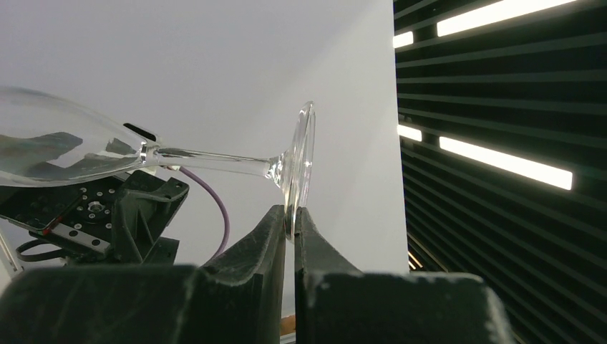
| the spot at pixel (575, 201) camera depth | 1.66 m |
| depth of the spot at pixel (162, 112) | 0.68 m |
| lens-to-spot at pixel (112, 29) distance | 0.62 m |
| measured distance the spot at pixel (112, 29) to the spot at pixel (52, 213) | 0.51 m |
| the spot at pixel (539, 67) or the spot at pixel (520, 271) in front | The spot at pixel (539, 67) |
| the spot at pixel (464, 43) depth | 2.22 m |
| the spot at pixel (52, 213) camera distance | 0.27 m |
